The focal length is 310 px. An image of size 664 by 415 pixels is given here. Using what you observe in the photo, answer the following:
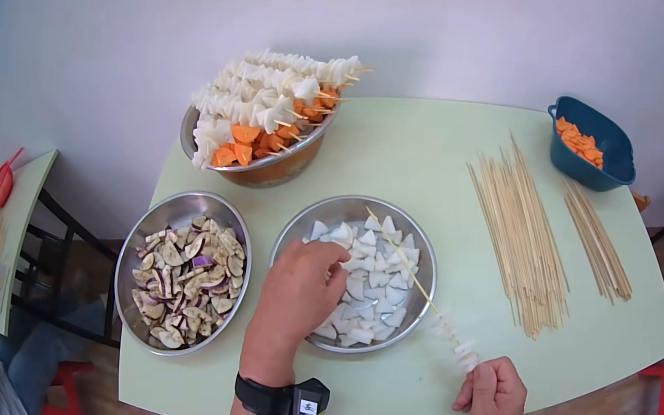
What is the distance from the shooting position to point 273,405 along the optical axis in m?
0.261

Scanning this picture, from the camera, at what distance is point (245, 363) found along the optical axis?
0.282m

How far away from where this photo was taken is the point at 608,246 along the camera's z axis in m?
0.375

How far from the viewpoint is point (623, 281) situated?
13.15 inches

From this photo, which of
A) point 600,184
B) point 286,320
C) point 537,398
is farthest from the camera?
point 600,184

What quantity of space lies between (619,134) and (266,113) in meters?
0.672

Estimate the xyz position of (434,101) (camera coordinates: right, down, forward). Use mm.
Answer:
(184, -201, 528)

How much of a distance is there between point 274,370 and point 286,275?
0.096 m

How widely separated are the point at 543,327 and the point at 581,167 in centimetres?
30.4

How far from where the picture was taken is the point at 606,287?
34.2 cm

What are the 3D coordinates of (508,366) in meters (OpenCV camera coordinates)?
(0.180, 0.171, 0.255)

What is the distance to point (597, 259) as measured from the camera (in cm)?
37.1

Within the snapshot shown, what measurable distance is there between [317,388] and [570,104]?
0.690m

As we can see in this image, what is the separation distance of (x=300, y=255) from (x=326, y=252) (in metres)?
0.029

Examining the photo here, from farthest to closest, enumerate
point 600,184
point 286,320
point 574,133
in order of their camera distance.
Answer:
point 574,133 → point 600,184 → point 286,320

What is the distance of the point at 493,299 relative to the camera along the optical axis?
43.5cm

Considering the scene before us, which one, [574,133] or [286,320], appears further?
[574,133]

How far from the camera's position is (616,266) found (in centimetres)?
35.2

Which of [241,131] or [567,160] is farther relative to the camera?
[567,160]

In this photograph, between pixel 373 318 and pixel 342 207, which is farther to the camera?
pixel 342 207

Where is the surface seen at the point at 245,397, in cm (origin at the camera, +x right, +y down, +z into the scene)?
(-9.9, 18.8, 26.5)

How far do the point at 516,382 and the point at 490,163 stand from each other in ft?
1.240

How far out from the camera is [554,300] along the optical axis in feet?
1.145
